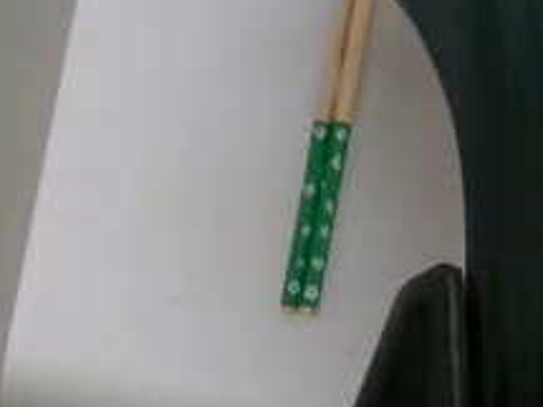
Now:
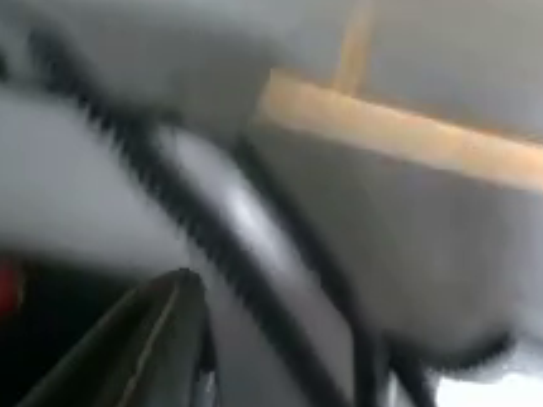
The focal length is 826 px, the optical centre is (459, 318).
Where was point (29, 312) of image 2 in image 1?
out of view
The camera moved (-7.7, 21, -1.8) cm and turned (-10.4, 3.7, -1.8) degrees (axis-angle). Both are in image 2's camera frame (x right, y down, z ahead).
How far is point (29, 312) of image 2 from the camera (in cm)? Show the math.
Same point in image 1: out of view, so can't triangulate
Estimated depth ≈ 50.5 cm
